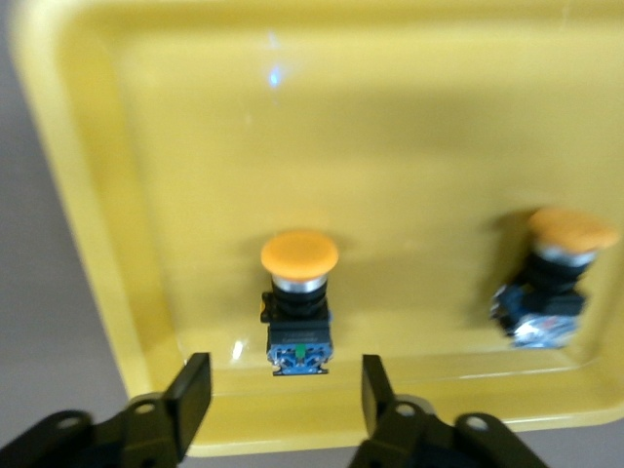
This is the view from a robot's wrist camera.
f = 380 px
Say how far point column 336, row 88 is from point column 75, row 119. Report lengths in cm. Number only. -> 11.3
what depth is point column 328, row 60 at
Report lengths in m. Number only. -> 0.171
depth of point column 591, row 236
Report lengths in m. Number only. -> 0.189
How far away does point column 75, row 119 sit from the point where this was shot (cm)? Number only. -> 15.3
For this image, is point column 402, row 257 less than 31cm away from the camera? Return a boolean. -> true
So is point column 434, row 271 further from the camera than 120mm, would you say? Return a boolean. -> true
